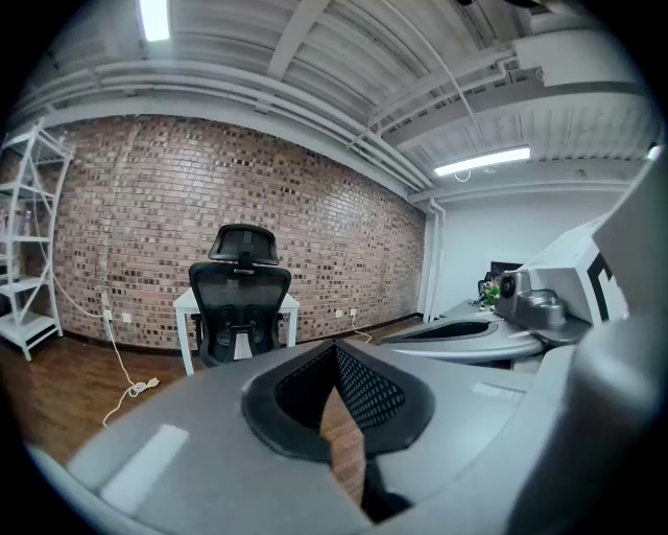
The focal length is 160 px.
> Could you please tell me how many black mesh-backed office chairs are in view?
There is one black mesh-backed office chair.
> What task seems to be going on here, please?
No clear task; the equipment appears idle.
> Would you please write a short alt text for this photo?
A fisheye view of a room with a patterned brick wall, a white shelving rack and an office chair, with grey machinery in the foreground.
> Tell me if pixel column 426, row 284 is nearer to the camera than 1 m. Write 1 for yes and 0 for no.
0
